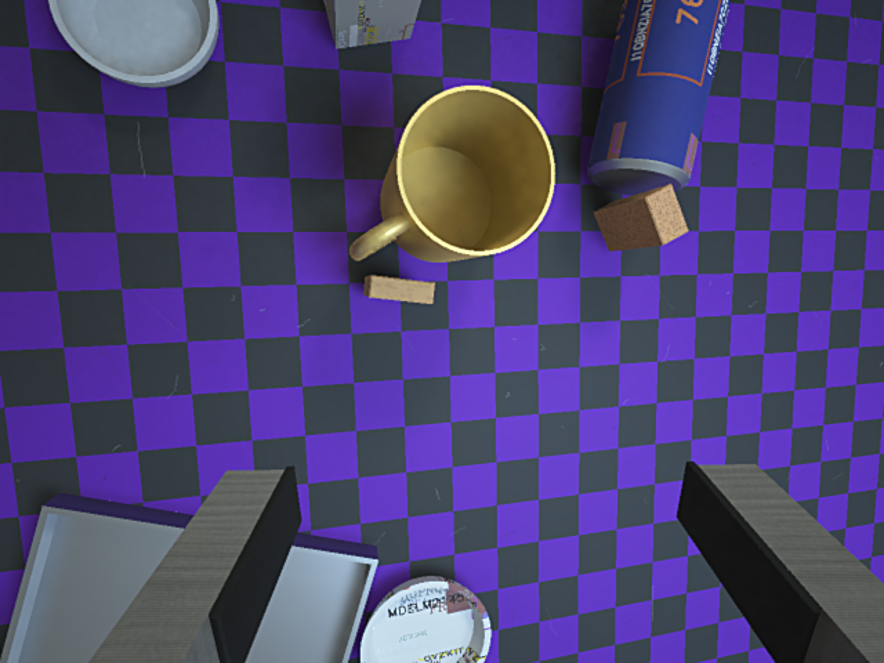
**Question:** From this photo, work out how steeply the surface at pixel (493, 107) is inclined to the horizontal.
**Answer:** around 90 degrees

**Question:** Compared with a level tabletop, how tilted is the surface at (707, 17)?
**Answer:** around 7 degrees

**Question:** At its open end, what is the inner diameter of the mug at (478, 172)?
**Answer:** around 77 mm

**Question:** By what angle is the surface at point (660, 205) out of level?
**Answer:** around 0 degrees

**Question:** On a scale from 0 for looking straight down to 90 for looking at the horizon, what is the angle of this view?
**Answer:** around 14 degrees

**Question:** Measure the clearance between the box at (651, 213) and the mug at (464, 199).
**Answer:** around 79 mm

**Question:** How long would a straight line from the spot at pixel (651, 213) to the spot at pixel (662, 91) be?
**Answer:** around 73 mm

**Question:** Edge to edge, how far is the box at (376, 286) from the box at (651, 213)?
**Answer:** around 144 mm

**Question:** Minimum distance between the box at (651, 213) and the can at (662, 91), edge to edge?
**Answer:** around 4 mm

